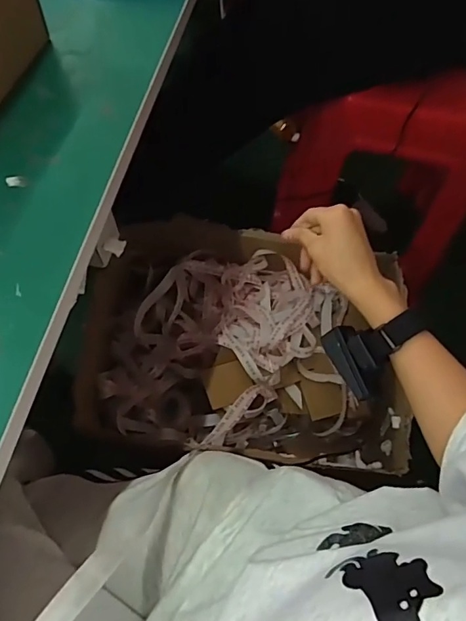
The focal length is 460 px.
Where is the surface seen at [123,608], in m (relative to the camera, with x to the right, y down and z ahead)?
(-0.100, 0.271, 0.417)

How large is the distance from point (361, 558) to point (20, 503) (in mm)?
362

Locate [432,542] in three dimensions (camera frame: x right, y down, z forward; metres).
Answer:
(0.103, 0.120, 0.238)

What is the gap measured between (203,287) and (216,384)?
0.688ft

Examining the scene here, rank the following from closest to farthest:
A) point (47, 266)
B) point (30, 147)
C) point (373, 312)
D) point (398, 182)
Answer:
point (47, 266) < point (30, 147) < point (373, 312) < point (398, 182)

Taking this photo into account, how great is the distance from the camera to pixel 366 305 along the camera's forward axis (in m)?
0.420

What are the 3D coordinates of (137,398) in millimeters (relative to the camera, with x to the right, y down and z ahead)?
(-166, 153, 800)

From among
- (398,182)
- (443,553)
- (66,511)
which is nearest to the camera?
(443,553)

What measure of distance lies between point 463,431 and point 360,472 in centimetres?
33.8

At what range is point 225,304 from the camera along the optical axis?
33.04 inches

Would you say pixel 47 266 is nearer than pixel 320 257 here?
Yes

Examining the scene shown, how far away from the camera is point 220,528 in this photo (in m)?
0.405

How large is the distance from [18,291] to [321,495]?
30.0cm

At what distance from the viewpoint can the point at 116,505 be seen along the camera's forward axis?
1.456ft

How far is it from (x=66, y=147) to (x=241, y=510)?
0.347 metres

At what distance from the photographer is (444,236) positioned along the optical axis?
90.0 cm

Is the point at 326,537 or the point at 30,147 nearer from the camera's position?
the point at 326,537

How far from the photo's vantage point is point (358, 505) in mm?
377

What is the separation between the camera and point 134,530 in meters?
0.356

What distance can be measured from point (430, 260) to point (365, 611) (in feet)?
2.783

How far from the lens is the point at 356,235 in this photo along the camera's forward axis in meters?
0.426

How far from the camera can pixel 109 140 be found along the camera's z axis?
378mm

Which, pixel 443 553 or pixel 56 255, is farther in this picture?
pixel 56 255
